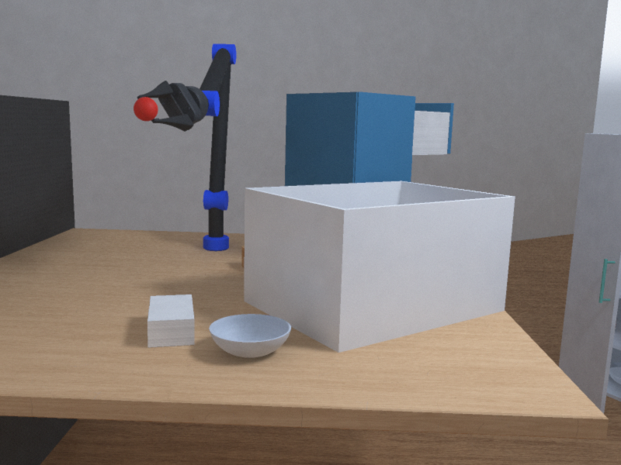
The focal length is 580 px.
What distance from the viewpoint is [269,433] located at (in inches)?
72.70

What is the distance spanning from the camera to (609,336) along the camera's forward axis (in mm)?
1946

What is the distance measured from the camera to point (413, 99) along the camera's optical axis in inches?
52.52

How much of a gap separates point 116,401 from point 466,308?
0.619 metres

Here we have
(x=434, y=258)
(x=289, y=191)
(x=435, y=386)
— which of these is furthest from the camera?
(x=289, y=191)

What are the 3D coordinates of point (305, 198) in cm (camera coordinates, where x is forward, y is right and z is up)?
(116.0, -1.0, 6.9)

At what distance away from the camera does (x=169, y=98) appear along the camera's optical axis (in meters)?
1.089

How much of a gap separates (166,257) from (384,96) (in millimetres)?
665

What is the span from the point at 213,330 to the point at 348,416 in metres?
0.264

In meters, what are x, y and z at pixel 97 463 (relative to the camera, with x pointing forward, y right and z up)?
(1.663, -0.610, -0.661)

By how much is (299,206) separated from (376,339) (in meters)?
0.247

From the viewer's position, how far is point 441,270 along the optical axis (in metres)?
0.988

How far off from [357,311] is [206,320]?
0.282 m

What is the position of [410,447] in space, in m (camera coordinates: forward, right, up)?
(1.789, 0.307, -0.663)

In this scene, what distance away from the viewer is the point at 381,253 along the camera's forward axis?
902mm

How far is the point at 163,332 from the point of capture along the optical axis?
883 millimetres

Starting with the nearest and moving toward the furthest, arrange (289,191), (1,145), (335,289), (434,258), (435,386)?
(435,386)
(335,289)
(434,258)
(289,191)
(1,145)

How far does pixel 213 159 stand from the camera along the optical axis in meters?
1.548

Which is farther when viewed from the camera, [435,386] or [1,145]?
[1,145]

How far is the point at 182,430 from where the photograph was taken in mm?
1850

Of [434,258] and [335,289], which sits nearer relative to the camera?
[335,289]

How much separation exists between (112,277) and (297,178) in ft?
1.556
